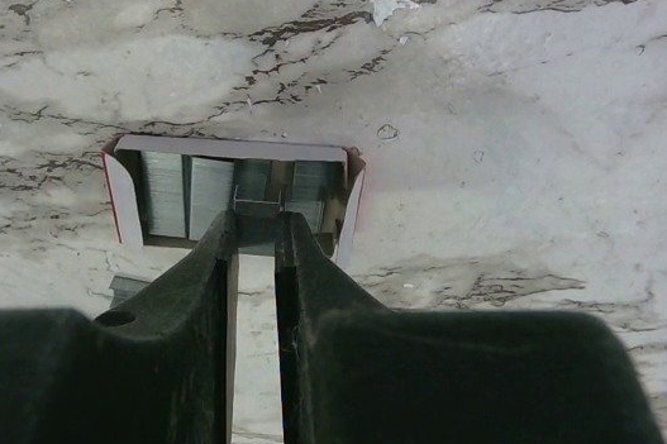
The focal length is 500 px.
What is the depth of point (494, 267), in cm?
17.5
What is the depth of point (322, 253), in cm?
10.7
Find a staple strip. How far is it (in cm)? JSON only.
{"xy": [256, 197], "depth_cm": 15.0}
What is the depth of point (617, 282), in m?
0.176
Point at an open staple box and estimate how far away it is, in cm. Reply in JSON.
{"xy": [125, 197], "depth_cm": 14.7}
